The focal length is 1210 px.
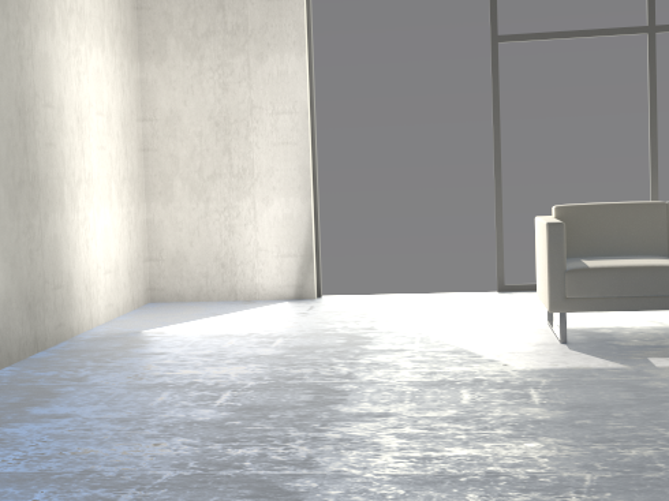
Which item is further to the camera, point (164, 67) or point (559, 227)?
point (164, 67)

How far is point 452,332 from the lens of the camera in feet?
21.5

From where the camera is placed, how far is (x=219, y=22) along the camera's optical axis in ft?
27.7

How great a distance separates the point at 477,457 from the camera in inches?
146

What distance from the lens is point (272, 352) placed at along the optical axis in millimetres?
5991

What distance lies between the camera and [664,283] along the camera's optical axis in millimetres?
5946

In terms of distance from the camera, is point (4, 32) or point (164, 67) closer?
point (4, 32)

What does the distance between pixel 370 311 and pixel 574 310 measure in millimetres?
1870

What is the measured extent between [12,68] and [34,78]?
1.07ft

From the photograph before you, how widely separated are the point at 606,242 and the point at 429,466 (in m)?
3.23

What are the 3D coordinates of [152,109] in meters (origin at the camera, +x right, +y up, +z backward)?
(-1.29, 1.00, -8.53)

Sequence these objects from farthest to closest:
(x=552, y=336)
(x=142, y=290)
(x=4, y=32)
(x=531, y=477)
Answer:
(x=142, y=290) > (x=552, y=336) > (x=4, y=32) > (x=531, y=477)

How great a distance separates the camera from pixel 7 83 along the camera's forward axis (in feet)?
19.3

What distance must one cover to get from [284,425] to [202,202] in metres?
4.47

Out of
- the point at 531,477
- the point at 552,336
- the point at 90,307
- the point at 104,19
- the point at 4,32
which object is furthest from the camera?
the point at 104,19

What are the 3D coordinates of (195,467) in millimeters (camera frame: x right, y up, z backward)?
(-420, -659, -3647)

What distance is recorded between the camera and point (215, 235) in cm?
855

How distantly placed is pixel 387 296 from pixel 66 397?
3918 millimetres

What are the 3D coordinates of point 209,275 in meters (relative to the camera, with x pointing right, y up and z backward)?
(-0.89, -0.17, -8.58)

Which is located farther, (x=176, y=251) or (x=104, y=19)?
(x=176, y=251)

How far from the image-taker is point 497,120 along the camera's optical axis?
849 cm

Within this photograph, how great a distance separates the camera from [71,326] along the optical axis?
6800mm

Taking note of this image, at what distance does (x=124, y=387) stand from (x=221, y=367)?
0.59m
